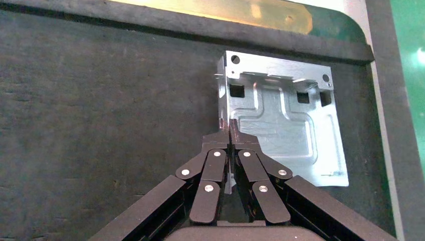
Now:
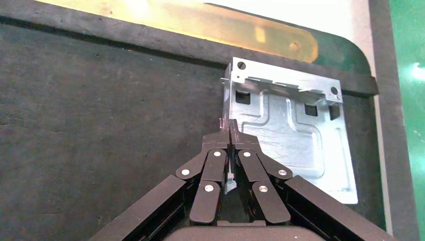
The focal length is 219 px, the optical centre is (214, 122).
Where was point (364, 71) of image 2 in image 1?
[359, 40]
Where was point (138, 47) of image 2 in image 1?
[141, 27]
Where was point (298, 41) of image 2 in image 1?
[293, 15]
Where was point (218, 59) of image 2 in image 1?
[217, 34]
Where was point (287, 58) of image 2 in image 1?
[283, 31]
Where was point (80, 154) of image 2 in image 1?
[95, 126]
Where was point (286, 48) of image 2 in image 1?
[282, 22]
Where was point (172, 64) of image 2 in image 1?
[174, 41]
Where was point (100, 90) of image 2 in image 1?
[109, 67]
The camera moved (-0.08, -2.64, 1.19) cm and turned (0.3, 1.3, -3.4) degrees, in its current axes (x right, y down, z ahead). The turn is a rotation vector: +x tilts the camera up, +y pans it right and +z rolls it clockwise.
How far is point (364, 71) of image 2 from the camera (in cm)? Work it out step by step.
Same point in image 1: (359, 40)
Lens distortion: small
Corrected for the turn = (359, 40) rotated by (-0.3, -1.3, 3.4) degrees = (356, 51)
Shift in y = 51 - 71 = -20 px
Pixels from centre = 51 - 122 = -71 px
Depth = (focal length × move down - pixels from centre × move ahead) / shift = (219 × (-2.64) - (-71) × 1.19) / (-20) = (-578.16 - (-84.49)) / (-20) = -493.67 / (-20) = 24.7 cm
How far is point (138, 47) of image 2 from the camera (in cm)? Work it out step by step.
Same point in image 1: (141, 27)
Lens distortion: small
Corrected for the turn = (141, 27) rotated by (-0.3, -1.3, 3.4) degrees = (141, 23)
Shift in y = 23 - 47 = -24 px
Pixels from centre = 23 - 122 = -99 px
Depth = (focal length × move down - pixels from centre × move ahead) / shift = (219 × (-2.64) - (-99) × 1.19) / (-24) = (-578.16 - (-117.81)) / (-24) = -460.35 / (-24) = 19.2 cm
